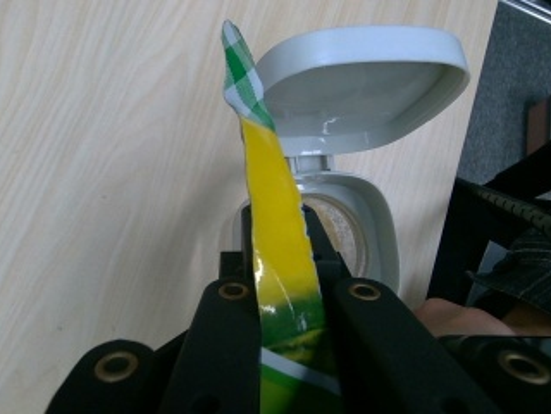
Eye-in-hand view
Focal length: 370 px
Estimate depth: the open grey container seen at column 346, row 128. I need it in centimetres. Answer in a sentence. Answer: The distance from the camera to the open grey container seen at column 346, row 128 is 17.2 centimeters.
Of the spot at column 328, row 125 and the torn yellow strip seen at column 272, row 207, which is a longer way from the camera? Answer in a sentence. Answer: Comparing the torn yellow strip seen at column 272, row 207 and the spot at column 328, row 125, the more distant object is the spot at column 328, row 125.
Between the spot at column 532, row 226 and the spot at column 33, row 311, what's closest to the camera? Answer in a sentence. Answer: In this photo, of the spot at column 532, row 226 and the spot at column 33, row 311, the one closer to the camera is the spot at column 33, row 311.
